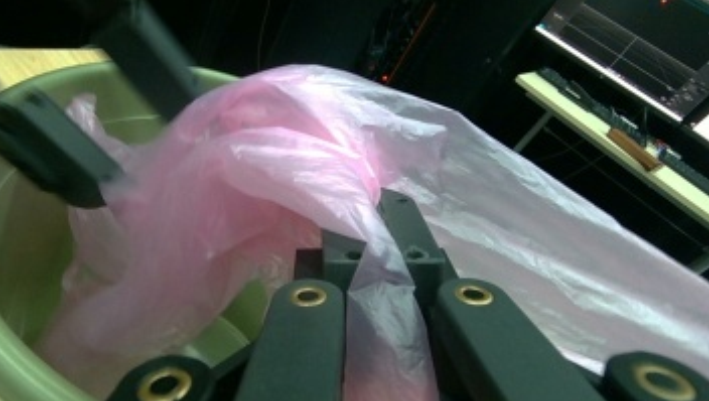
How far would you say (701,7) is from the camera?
4.785 feet

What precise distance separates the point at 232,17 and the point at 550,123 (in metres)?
1.26

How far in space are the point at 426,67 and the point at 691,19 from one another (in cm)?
88.5

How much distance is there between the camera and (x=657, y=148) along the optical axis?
1.52m

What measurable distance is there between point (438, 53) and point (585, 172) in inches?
30.31

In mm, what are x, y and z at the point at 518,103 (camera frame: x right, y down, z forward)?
(656, -390, 1792)

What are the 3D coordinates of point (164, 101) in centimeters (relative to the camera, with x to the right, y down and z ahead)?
(-7.0, -3.6, 15.6)

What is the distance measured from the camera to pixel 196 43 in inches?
57.10

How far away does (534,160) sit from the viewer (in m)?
1.90

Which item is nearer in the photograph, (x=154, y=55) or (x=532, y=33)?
(x=154, y=55)

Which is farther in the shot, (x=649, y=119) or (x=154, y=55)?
(x=649, y=119)

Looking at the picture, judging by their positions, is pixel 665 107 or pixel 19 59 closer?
pixel 19 59

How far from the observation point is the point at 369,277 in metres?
0.09

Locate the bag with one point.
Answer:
[377,182]

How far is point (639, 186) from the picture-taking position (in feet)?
5.63

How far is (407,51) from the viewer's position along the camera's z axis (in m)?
1.96

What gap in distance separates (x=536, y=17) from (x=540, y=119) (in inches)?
14.64

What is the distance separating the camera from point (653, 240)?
1753mm
